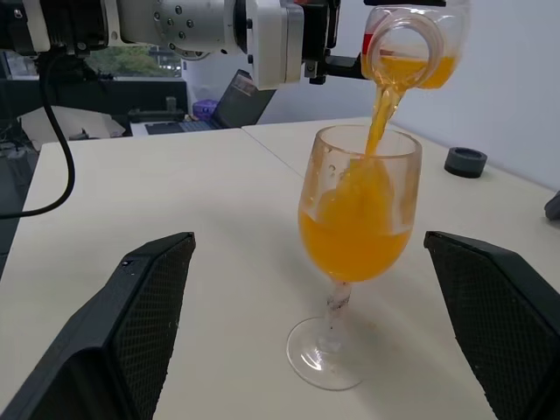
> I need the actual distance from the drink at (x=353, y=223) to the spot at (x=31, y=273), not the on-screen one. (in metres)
0.315
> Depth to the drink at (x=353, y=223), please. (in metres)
0.197
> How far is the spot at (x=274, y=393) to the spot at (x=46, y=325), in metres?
0.193
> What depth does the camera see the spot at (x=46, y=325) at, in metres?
0.277
